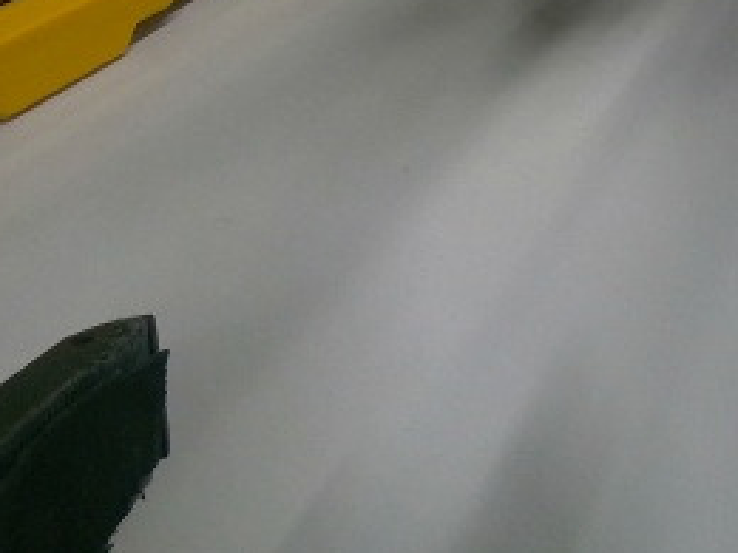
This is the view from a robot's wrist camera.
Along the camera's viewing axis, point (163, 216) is 186 millimetres out.
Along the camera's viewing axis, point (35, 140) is 202 millimetres out.
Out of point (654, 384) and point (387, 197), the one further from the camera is point (387, 197).
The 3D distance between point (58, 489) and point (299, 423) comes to 84 millimetres.
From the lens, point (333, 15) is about 257 millimetres away.
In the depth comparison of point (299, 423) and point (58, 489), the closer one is point (58, 489).
